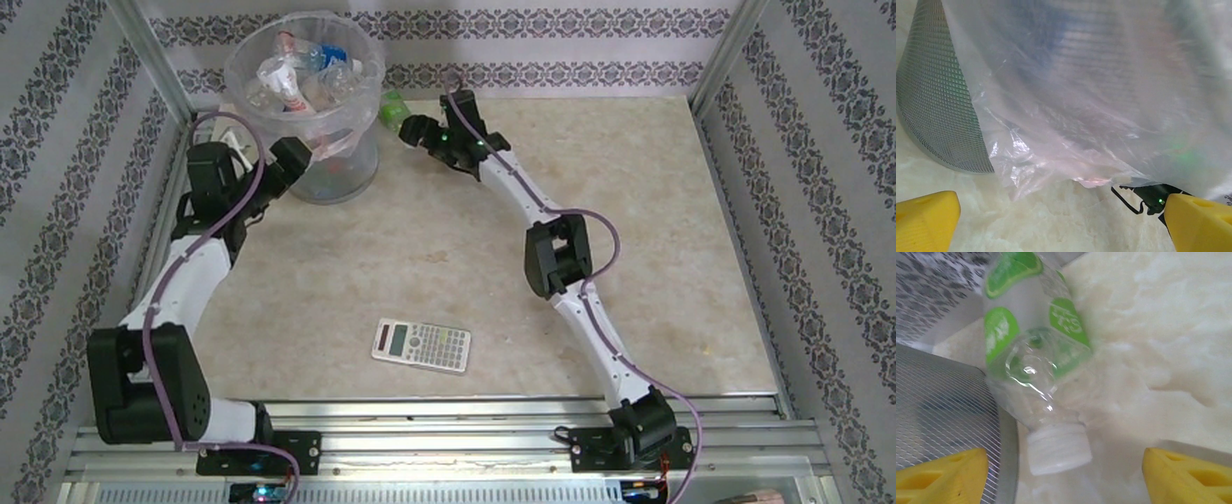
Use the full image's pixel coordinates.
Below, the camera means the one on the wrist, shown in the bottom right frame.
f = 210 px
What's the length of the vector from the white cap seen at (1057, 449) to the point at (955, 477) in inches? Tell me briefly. Around 1.7 inches, point to point.
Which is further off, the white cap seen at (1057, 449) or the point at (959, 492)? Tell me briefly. The white cap seen at (1057, 449), by depth.
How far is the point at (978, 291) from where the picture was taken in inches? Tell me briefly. I'd estimate 9.3 inches.
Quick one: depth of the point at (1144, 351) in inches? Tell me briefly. 4.5 inches, roughly.
